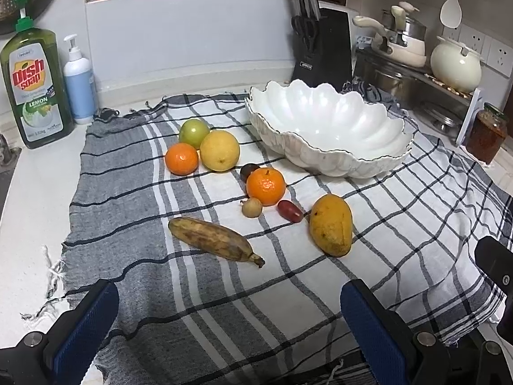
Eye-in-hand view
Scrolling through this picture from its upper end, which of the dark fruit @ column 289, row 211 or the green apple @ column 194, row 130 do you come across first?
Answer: the green apple
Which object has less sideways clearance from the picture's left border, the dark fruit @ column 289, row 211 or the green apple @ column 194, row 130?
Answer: the green apple
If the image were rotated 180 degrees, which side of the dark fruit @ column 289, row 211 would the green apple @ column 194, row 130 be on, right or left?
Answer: right
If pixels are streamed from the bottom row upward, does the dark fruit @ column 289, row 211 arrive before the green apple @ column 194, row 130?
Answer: yes
